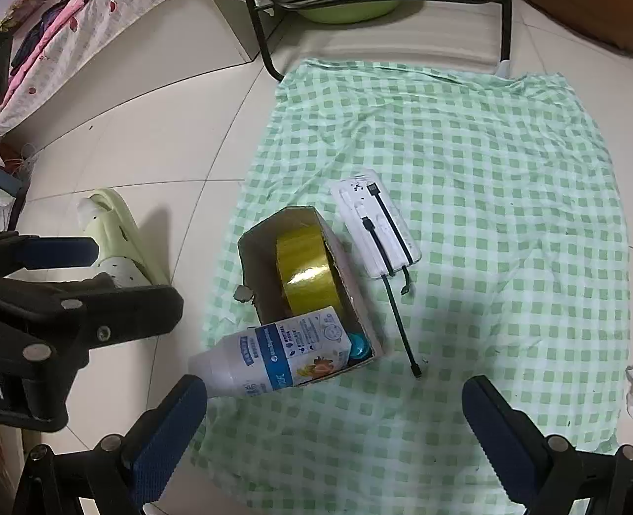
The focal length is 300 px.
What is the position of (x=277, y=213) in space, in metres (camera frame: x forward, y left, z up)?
(0.286, 0.037, 0.042)

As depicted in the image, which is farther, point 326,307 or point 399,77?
point 399,77

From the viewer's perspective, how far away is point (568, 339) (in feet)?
0.81

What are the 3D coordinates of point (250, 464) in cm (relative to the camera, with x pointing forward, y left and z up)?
(29.9, 8.5, -24.6)

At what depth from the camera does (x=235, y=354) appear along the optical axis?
0.21 metres

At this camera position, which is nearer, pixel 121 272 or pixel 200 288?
pixel 121 272

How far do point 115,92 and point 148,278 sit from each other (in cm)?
69.2

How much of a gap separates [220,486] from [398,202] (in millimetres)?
432

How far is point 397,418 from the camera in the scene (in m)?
0.28

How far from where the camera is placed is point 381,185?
1.175ft

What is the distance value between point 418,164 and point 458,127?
9.2 centimetres

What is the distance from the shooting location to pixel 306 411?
309mm

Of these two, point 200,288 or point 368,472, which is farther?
point 200,288

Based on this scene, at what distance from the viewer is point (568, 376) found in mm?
234

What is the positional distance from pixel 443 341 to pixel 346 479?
18.9 cm

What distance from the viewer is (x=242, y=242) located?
290 millimetres

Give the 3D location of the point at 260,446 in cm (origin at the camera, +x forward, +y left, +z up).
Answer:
(30.6, 7.0, -22.0)

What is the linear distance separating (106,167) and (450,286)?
0.79 metres

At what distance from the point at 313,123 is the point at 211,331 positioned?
33.3 cm

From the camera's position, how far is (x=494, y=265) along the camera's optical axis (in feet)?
0.98

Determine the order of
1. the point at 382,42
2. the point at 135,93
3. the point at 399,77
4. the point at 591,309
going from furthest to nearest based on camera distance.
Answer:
the point at 135,93, the point at 382,42, the point at 399,77, the point at 591,309

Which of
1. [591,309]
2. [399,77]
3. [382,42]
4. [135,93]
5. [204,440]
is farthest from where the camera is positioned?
[135,93]

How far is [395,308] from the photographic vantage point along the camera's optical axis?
316 mm
